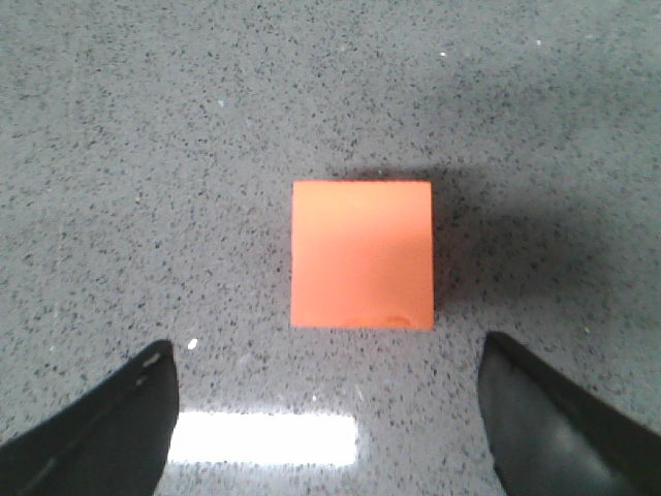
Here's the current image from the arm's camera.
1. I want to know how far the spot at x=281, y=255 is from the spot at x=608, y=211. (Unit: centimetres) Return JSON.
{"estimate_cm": 17.3}
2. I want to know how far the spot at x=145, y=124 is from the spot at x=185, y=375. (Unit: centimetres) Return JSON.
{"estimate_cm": 14.4}
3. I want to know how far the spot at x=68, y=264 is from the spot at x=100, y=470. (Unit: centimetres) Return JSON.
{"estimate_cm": 23.7}
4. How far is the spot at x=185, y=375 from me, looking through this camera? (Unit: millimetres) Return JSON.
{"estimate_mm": 275}
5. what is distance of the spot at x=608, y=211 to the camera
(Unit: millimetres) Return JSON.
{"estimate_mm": 266}
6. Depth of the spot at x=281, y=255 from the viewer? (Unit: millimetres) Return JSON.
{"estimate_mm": 278}
